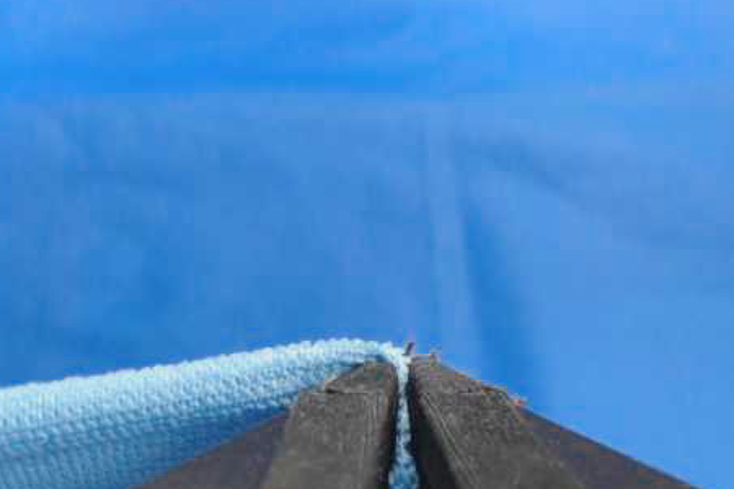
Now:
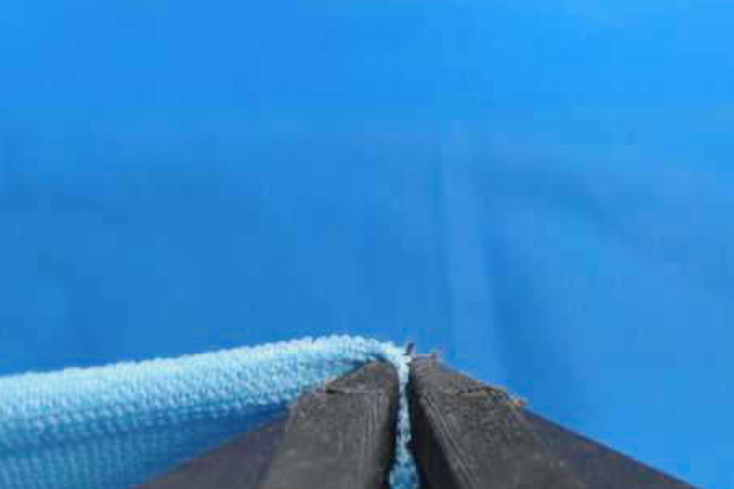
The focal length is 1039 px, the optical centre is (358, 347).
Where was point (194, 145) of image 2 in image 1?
[225, 127]
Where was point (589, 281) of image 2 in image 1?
[533, 227]
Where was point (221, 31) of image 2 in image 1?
[241, 33]
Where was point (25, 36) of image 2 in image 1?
[85, 40]
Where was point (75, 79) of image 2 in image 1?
[128, 74]
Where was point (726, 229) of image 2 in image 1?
[641, 184]
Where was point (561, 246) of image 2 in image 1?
[512, 201]
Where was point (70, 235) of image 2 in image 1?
[133, 200]
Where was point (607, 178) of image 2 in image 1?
[549, 146]
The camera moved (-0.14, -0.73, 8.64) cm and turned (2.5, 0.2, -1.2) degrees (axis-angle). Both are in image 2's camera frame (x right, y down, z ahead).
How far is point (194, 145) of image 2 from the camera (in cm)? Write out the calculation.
In image 1: (225, 127)
Lens distortion: small
Without the rotation = (225, 127) rotated by (-2.5, -0.2, 1.2) degrees = (227, 171)
Disparity in x = 227 - 194 = 33 px
Pixels from centre = 227 - 358 = -131 px
Depth = (focal length · move right - pixels from centre · move ahead) / disparity = (1039 · (-0.14) - (-131) · 8.64) / 33 = (-145.46 - (-1131.84)) / 33 = 986.38 / 33 = 29.9 cm
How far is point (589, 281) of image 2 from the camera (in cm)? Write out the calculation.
In image 1: (533, 227)
Lens distortion: small
Without the rotation = (533, 227) rotated by (-2.5, -0.2, 1.2) degrees = (531, 276)
Disparity in x = 531 - 589 = -58 px
Pixels from centre = 531 - 358 = 173 px
Depth = (focal length · move right - pixels from centre · move ahead) / disparity = (1039 · (-0.14) - 173 · 8.64) / (-58) = (-145.46 - 1494.72) / (-58) = -1640.18 / (-58) = 28.3 cm
